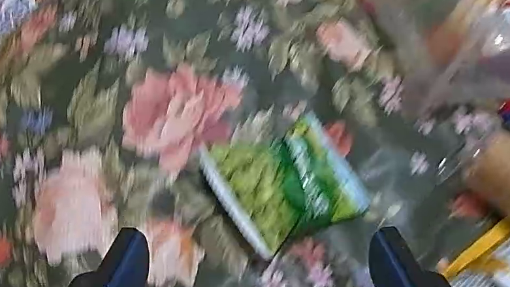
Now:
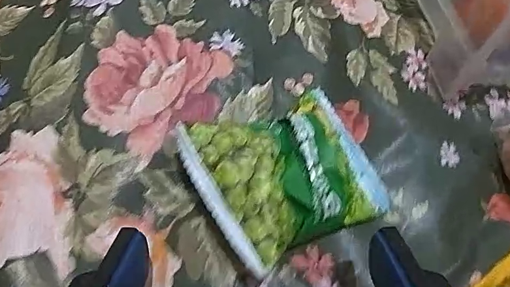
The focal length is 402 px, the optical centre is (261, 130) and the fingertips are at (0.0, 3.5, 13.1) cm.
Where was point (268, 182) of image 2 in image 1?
[270, 188]
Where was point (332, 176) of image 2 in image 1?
[320, 183]
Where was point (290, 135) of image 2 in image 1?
[287, 151]
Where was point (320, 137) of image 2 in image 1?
[311, 153]
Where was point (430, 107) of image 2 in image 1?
[402, 127]
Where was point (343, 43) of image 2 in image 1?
[329, 77]
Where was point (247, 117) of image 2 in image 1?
[253, 138]
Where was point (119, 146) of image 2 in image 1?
[153, 163]
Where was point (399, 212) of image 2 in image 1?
[376, 210]
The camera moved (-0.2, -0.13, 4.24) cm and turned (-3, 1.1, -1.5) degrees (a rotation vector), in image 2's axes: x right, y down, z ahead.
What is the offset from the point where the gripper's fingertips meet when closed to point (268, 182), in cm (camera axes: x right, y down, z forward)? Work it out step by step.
Same point in image 1: (270, 188)
Lens distortion: small
With the camera's turn undone = (270, 188) rotated by (3, -1.1, 1.5) degrees = (261, 167)
Parallax in y = 167 − 182 = -15 px
Pixels from centre = 167 − 130 = 37 px
Depth = (focal length × move down − pixels from centre × move ahead) ÷ parallax = (402 × (-0.13) − 37 × 4.24) ÷ (-15) = (-52.26 − 156.88) ÷ (-15) = -209.14 ÷ (-15) = 13.9 cm
Right of the camera = (x − centre x) × depth ÷ focal length = (268 − 261) × 13.9 ÷ 402 = 0.2 cm
Down from the camera = (y − centre y) × depth ÷ focal length = (182 − 130) × 13.9 ÷ 402 = 1.8 cm
Offset = (right, down, depth) − fingertips = (0.2, 1.8, 13.9) − (0.0, 3.5, 13.1) = (0.2, -1.7, 0.8) cm
Between the fingers? maybe
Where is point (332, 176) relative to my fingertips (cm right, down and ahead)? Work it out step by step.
Same point in image 1: (320, 183)
Lens distortion: small
With the camera's turn undone = (320, 183) rotated by (3, -1.1, 1.5) degrees = (311, 163)
Parallax in x = 311 − 332 = -21 px
Pixels from centre = 311 − 261 = 50 px
Depth = (focal length × move right − pixels from centre × move ahead) ÷ parallax = (402 × (-0.2) − 50 × 4.24) ÷ (-21) = (-80.4 − 212) ÷ (-21) = -292.4 ÷ (-21) = 13.9 cm
Right of the camera = (x − centre x) × depth ÷ focal length = (332 − 261) × 13.9 ÷ 402 = 2.5 cm
Down from the camera = (y − centre y) × depth ÷ focal length = (176 − 130) × 13.9 ÷ 402 = 1.6 cm
Offset = (right, down, depth) − fingertips = (2.5, 1.6, 13.9) − (0.0, 3.5, 13.1) = (2.5, -1.9, 0.8) cm
Between the fingers? maybe
